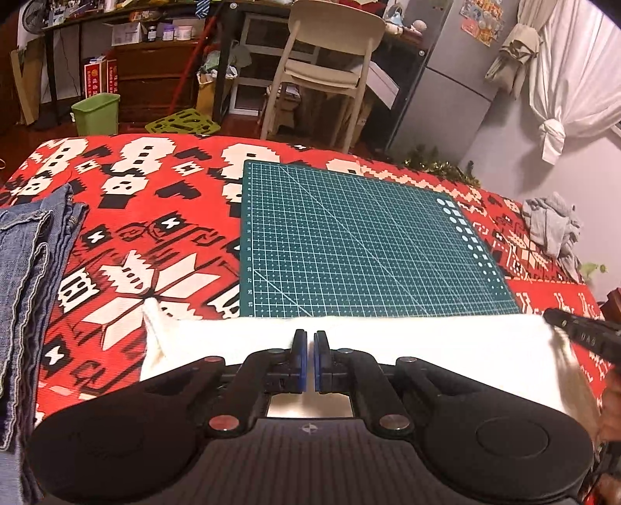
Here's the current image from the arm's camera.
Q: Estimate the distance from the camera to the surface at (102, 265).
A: That's 17.6 cm.
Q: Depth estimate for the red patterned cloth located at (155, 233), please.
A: The depth is 20.9 cm.
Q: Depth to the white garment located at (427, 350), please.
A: 19.1 cm from the camera.
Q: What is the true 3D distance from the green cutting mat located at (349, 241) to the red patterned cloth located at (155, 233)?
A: Straight line: 16.8 cm.
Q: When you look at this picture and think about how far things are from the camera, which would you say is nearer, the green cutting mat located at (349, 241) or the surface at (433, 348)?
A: That would be the surface at (433, 348).
